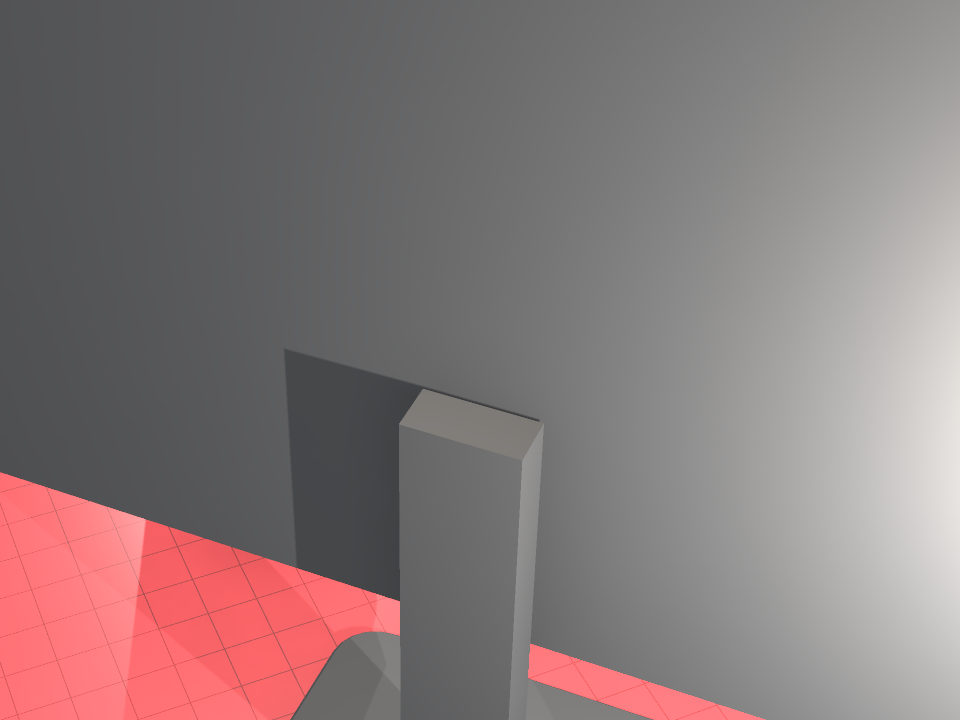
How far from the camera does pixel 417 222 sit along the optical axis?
71.1 cm

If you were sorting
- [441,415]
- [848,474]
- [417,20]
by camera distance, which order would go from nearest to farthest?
[417,20]
[848,474]
[441,415]

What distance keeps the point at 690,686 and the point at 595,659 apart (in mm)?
45

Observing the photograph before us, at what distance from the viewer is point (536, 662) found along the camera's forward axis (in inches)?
39.87

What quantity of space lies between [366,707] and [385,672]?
0.03m

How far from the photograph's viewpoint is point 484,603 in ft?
2.59

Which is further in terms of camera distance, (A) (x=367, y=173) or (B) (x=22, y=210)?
(B) (x=22, y=210)

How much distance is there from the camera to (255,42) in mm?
689

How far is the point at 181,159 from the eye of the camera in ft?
2.43

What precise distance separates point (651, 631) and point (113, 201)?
0.30m

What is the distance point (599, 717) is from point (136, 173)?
1.330 feet

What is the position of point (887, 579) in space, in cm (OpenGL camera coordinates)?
(16.5, -8.9, -72.7)

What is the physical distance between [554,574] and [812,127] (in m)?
0.27

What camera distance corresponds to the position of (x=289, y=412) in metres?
0.81

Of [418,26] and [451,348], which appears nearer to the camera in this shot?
[418,26]

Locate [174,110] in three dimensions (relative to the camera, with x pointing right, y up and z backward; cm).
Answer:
(-12.4, 10.1, -72.6)

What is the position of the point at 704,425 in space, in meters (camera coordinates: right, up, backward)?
(0.090, -0.026, -0.716)

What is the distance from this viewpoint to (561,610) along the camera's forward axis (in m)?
0.81

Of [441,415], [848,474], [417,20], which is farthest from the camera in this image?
[441,415]

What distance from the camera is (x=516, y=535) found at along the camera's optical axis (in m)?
0.76

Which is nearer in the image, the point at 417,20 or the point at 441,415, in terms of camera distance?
the point at 417,20

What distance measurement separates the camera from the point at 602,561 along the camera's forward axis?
78.5cm

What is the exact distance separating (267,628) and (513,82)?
0.47 meters
